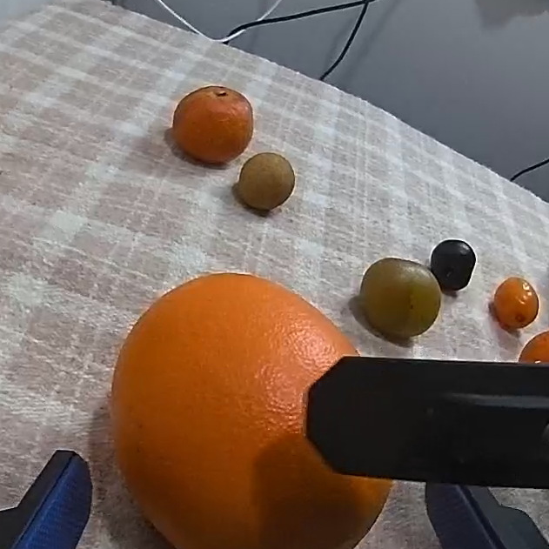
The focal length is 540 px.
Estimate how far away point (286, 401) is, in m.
0.104
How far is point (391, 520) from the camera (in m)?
0.159
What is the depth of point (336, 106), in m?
0.345
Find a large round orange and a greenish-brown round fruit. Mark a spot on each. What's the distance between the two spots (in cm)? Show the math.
Large round orange: at (216, 371), depth ≈ 10.5 cm
Greenish-brown round fruit: at (399, 292), depth ≈ 20.7 cm
Difference across the image ≈ 6.7 cm
Depth difference = 20.7 - 10.5 = 10.2 cm
Straight-line distance = √(difference across the image² + depth difference²) = √(6.7² + 10.2²) = 12.2 cm
